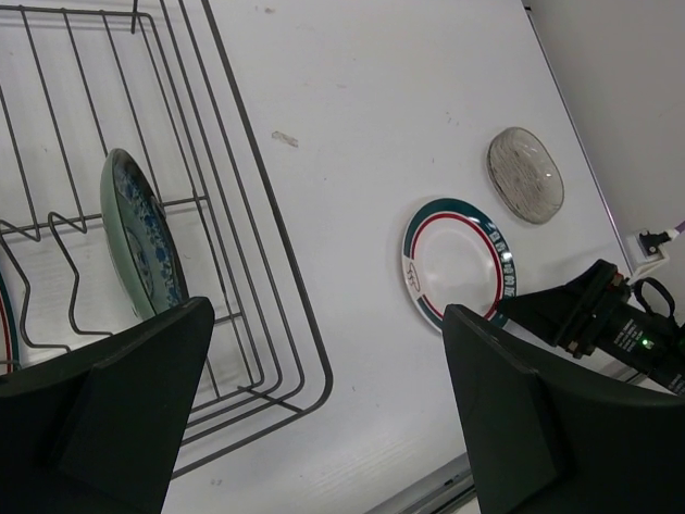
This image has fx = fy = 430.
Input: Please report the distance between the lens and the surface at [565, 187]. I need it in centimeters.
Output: 68.8cm.
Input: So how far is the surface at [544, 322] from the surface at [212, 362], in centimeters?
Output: 34.4cm.
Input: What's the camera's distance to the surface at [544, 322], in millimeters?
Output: 460mm.
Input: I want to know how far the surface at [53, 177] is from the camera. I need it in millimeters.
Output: 350mm.
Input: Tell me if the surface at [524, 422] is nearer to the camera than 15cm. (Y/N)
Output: Y.
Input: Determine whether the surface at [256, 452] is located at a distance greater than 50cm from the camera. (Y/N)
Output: N.
